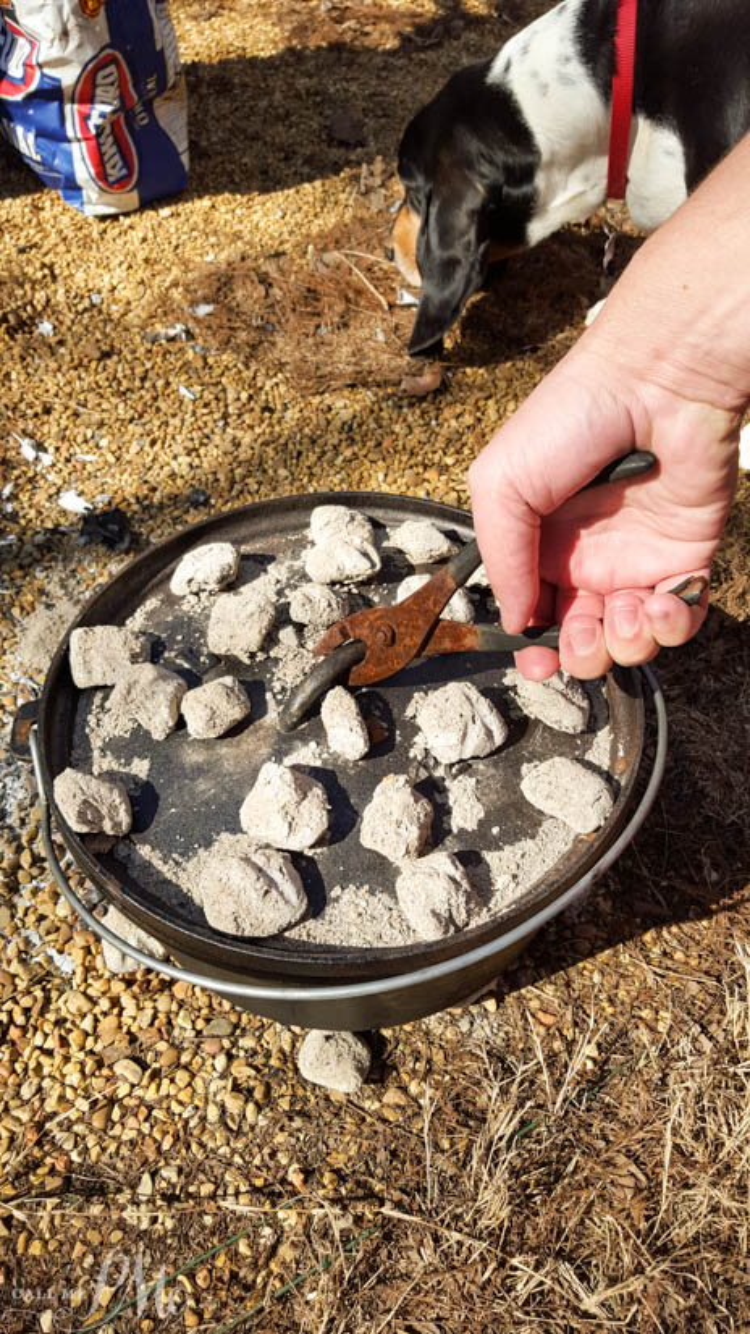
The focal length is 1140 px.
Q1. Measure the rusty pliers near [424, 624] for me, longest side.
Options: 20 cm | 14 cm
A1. 20 cm

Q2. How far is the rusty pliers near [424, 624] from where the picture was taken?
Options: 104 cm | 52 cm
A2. 52 cm

